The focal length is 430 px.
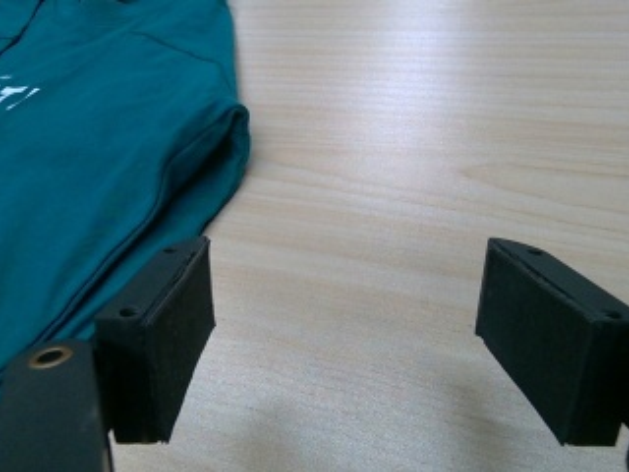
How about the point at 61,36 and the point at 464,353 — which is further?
the point at 61,36

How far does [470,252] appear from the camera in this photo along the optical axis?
0.474ft

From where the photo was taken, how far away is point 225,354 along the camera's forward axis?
12.9cm

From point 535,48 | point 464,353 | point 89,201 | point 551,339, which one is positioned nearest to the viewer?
point 551,339

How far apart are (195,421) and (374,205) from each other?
0.317 feet

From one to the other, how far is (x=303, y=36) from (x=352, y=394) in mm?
228

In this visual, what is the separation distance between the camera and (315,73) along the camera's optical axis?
23.6cm

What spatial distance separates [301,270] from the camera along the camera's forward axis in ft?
0.484

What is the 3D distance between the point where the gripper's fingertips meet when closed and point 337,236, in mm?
44

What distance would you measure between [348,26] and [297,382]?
0.233 meters

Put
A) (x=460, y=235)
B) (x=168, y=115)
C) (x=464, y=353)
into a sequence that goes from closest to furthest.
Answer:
(x=464, y=353) → (x=460, y=235) → (x=168, y=115)

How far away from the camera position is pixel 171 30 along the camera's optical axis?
0.277 meters

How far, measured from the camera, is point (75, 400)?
52 millimetres

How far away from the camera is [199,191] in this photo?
173 mm

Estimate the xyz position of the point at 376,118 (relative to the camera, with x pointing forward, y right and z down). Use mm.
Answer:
(202, 29, -55)

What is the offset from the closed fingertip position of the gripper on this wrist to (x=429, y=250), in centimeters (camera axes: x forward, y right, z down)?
(3.5, 3.3, -0.2)

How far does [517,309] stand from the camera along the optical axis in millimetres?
83

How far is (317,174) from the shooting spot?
18.0cm

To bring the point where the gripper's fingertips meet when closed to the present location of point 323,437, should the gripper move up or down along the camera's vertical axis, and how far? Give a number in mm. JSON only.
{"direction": "down", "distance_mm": 46}

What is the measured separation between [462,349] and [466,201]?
0.199ft

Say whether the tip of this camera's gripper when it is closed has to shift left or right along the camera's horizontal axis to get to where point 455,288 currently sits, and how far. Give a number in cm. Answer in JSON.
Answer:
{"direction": "right", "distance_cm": 3.8}

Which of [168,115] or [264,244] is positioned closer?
[264,244]

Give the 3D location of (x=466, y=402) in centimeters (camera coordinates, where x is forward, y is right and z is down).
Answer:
(11.3, 4.0, 4.4)

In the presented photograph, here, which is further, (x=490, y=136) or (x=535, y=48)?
(x=535, y=48)

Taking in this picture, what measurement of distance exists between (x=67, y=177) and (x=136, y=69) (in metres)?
0.095

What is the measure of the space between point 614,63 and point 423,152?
0.116m

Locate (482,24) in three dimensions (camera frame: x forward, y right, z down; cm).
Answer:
(25.4, 10.0, -12.6)
